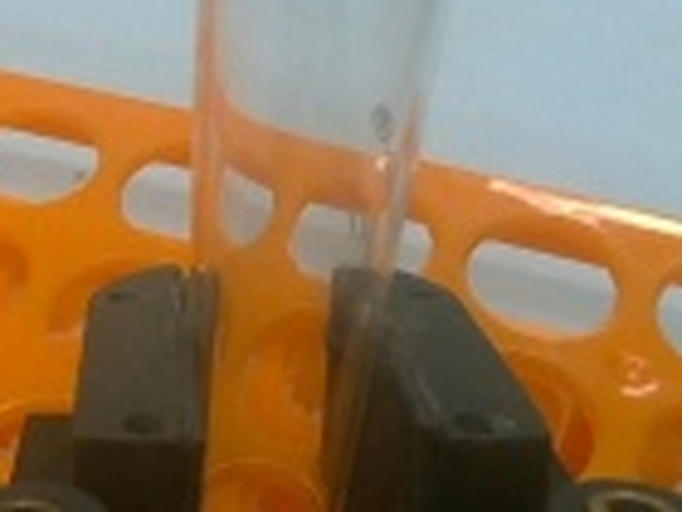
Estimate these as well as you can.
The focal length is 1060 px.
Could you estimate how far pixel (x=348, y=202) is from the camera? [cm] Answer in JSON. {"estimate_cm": 7.3}
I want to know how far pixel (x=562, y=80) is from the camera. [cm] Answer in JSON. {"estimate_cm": 24.1}
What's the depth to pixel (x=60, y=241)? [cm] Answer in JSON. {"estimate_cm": 12.9}
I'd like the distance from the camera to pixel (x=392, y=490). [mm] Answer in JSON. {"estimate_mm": 81}
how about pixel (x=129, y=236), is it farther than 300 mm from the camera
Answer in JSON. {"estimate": false}
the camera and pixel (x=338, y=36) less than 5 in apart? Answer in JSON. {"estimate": true}
